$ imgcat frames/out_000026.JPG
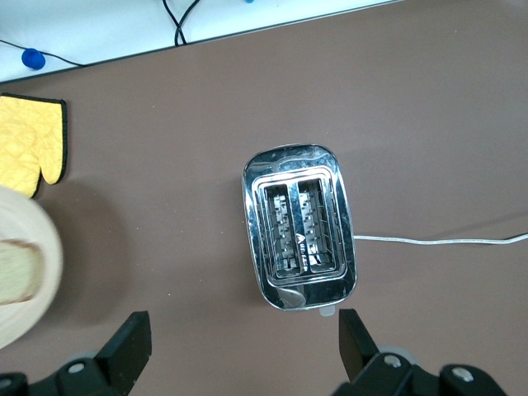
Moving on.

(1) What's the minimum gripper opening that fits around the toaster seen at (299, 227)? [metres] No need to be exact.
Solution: 0.15
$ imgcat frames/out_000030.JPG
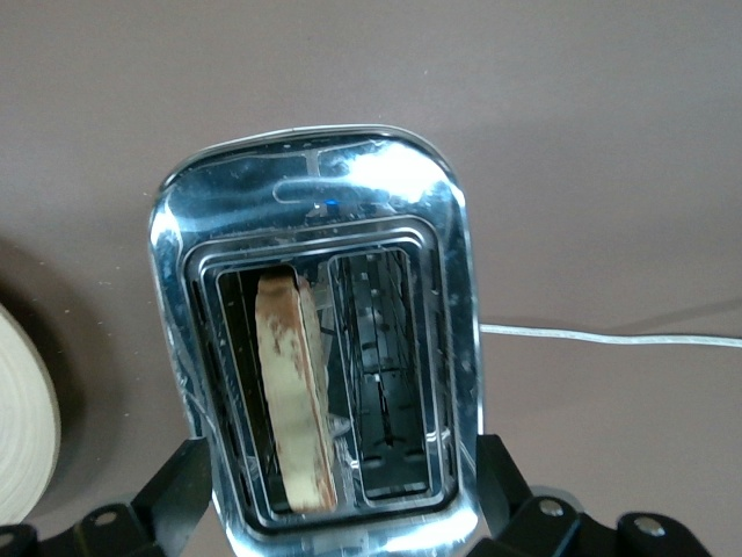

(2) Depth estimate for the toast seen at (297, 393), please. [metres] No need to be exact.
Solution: 0.19
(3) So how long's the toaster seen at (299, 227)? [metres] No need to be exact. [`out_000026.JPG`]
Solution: 0.25
